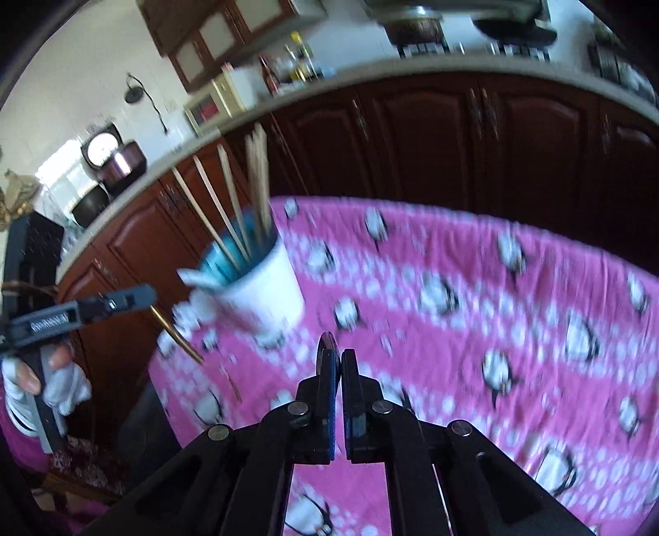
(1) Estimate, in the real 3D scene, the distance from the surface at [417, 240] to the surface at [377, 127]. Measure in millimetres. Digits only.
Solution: 657
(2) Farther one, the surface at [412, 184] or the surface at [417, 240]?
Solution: surface at [412, 184]
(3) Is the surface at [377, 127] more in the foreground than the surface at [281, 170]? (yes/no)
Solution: yes
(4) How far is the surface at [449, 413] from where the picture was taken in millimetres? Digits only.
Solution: 200
